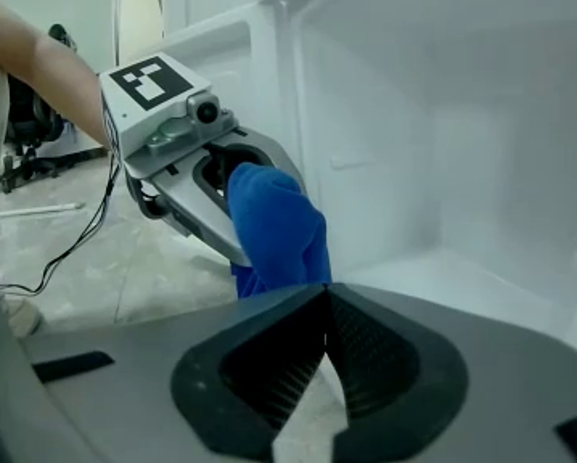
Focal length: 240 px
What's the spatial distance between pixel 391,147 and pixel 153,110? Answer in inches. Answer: 9.6 in.
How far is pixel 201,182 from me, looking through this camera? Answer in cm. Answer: 16.8 cm.
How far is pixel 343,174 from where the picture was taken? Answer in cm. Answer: 25.8 cm.
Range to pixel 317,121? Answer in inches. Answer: 8.8 in.
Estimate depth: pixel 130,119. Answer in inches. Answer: 5.6 in.
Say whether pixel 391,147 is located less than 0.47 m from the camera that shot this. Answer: Yes.
